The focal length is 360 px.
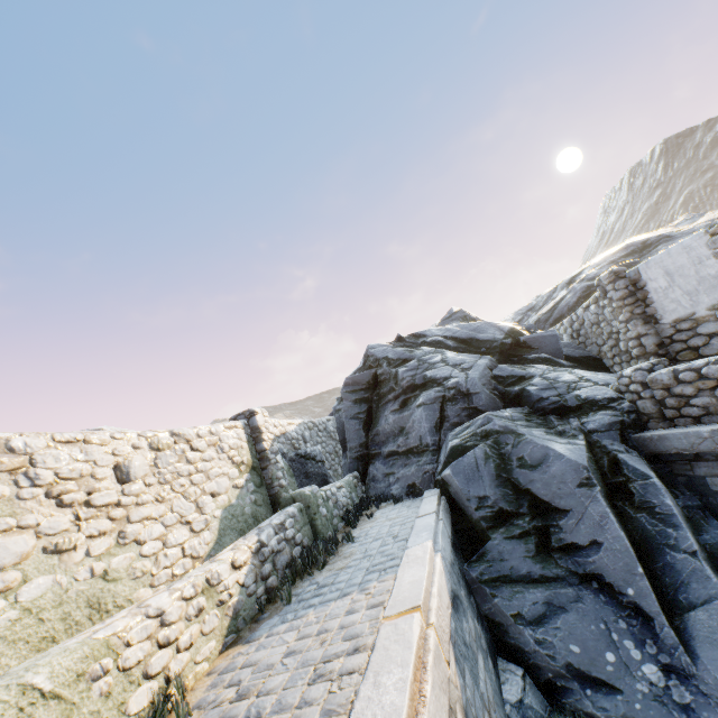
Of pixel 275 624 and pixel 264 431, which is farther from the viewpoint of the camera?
pixel 264 431

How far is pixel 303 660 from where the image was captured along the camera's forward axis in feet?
10.8

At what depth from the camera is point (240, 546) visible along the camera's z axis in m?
5.14

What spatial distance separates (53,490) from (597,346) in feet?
36.1

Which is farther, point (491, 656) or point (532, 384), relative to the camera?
point (532, 384)

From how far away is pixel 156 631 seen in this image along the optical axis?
346cm

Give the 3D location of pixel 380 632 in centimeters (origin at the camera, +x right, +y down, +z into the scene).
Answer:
(18, 229, 301)

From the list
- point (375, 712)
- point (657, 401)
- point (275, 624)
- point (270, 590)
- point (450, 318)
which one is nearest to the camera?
point (375, 712)

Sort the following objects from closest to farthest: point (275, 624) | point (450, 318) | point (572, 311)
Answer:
point (275, 624)
point (572, 311)
point (450, 318)

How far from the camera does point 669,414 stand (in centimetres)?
646

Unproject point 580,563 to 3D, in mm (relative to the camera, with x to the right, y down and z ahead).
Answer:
(3669, 3391, 5945)

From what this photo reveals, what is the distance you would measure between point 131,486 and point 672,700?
781 centimetres

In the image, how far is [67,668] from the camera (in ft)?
8.88

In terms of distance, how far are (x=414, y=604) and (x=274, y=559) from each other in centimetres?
312

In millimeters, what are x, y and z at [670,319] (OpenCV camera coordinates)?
(5955, -762, 6867)

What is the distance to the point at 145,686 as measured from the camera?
3176mm

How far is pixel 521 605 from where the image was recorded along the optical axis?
228 inches

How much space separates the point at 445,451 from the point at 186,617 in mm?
5760

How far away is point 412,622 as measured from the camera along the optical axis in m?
2.98

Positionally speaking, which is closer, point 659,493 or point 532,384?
point 659,493

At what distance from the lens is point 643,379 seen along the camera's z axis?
671 centimetres

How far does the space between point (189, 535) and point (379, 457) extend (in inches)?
250

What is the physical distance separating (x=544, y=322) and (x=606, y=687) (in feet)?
47.4
